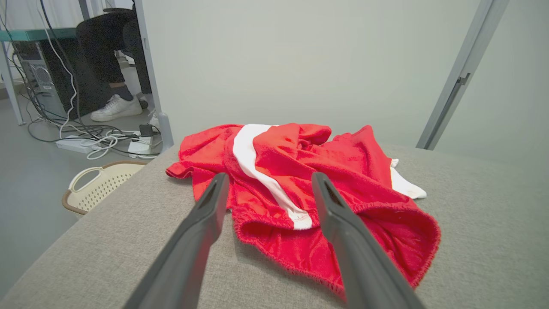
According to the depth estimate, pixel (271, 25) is sixty-two centimetres from the camera.
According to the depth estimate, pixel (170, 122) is eighty-nine centimetres from the camera.
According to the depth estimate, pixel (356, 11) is fifty-six centimetres from the camera.
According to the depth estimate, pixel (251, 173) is twenty-four centimetres from the camera.
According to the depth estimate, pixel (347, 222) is seven centimetres from the camera.
